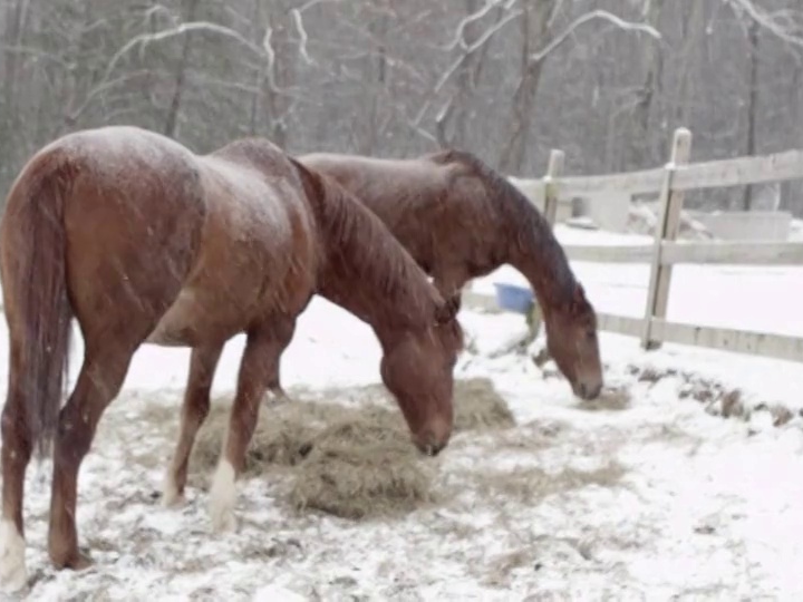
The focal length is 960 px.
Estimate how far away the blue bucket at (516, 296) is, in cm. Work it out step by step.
Edges: (495, 294), (533, 302)
Physical size: about 29.7 cm
Size in the image = sqrt((533 - 495)^2 + (302 - 294)^2) = 39 px
Distance = focal length * physical size / size in the image = 960 * 29.7 / 39 = 731.1 cm
